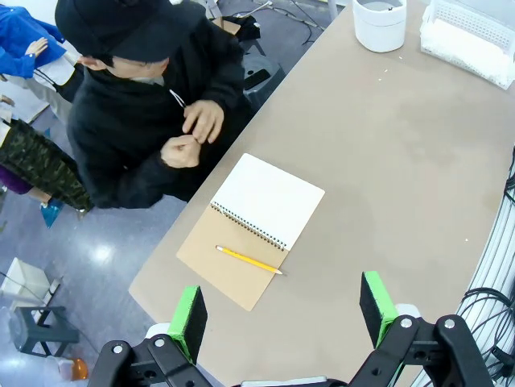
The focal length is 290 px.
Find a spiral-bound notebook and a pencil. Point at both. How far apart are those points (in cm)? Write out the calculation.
Spiral-bound notebook: at (260, 211), depth ≈ 59.7 cm
Pencil: at (231, 253), depth ≈ 57.5 cm
Gap in the image plane ≈ 10.1 cm
Depth gap = 59.7 − 57.5 = 2.2 cm
Straight-line distance = √(gap in the image plane² + depth gap²) = √(10.1² + 2.2²) = 10.3 cm
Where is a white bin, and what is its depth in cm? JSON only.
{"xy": [380, 19], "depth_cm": 56.0}
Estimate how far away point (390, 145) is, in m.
0.57
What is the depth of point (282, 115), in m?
0.67
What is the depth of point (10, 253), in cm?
214.9
